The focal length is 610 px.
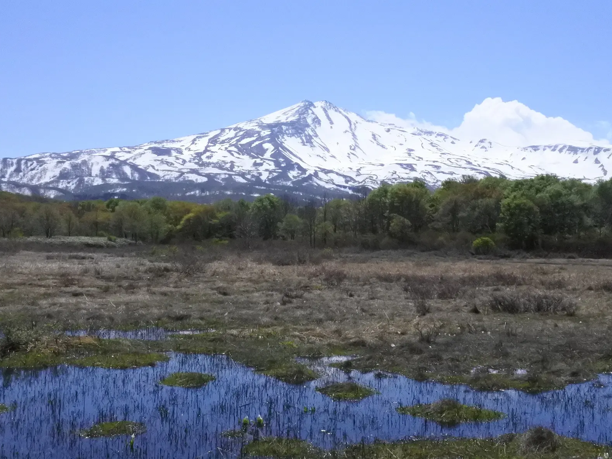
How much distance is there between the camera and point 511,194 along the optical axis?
78.3 m

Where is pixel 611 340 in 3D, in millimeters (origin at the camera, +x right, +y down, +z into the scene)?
(9116, 3309, 18064)

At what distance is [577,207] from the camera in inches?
2896

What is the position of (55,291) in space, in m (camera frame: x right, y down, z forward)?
(-11.42, 2.83, 27.96)

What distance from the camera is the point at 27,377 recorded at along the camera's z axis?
14.3m

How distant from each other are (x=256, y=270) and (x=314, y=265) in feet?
21.7

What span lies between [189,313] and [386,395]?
11603mm

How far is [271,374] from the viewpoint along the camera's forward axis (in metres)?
14.7

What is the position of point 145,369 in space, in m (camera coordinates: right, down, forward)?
(-3.97, 3.47, 15.09)

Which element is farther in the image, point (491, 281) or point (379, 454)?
point (491, 281)

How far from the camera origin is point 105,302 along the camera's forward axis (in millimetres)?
25115

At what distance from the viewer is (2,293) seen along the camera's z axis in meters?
27.1

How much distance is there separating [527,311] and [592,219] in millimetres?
57481

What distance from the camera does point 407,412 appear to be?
1195 centimetres

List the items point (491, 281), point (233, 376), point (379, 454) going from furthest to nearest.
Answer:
point (491, 281)
point (233, 376)
point (379, 454)

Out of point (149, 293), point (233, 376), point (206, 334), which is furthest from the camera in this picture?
point (149, 293)

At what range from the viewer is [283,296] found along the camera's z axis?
90.9 feet

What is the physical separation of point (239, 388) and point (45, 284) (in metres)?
20.5

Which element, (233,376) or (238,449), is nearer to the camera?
(238,449)

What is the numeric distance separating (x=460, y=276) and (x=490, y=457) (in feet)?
94.9

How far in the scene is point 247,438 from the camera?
1055 centimetres

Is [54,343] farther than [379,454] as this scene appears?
Yes

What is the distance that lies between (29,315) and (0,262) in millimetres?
26707
